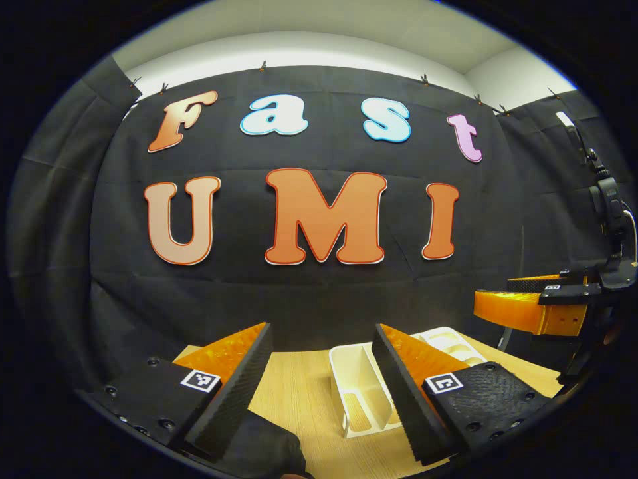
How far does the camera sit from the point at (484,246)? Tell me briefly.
That's 62.5 cm.
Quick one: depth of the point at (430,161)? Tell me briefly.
The depth is 60.8 cm.
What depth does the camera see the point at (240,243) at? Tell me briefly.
About 60.7 cm.
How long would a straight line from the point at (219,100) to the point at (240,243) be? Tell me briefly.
Around 58.4 cm.
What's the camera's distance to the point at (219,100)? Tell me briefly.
Roughly 53.3 cm.
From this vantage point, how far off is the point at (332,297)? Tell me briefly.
The point at (332,297) sits about 67.0 cm away.
